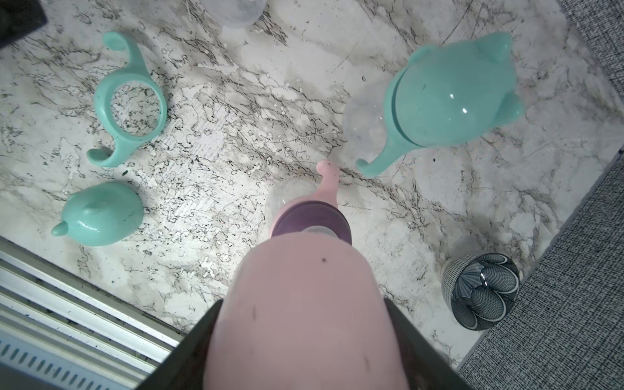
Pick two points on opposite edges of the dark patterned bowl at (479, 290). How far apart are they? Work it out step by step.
Actual span ≈ 11.9 cm
Edge pixels: (443, 298), (520, 284)
Apparent span = √((520 − 443)² + (298 − 284)²) = 78 px
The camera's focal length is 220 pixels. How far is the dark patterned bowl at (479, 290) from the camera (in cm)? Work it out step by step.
Depth = focal length × actual span ÷ apparent span = 220 × 11.9 ÷ 78 = 33.6 cm
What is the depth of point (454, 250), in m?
0.372
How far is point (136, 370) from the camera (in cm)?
30.5
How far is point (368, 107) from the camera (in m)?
0.312
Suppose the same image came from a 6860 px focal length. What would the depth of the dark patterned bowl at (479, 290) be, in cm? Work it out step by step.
Depth = focal length × actual span ÷ apparent span = 6860 × 11.9 ÷ 78 = 1046.6 cm
